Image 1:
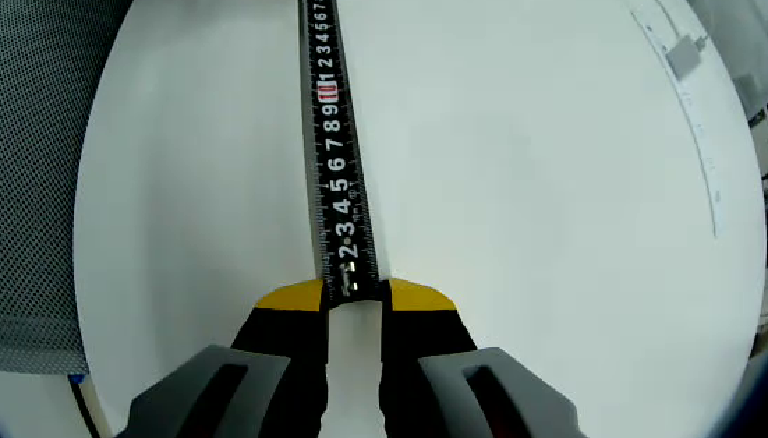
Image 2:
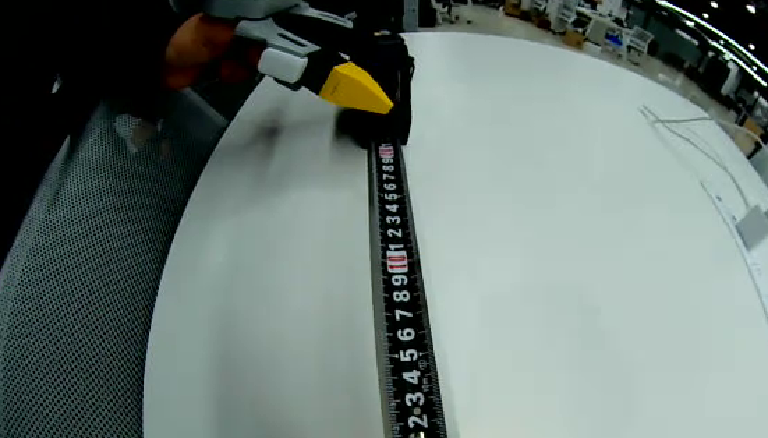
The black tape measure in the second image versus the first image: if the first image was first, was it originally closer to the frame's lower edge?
no
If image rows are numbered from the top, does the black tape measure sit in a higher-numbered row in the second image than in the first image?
yes
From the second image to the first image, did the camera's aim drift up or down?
down
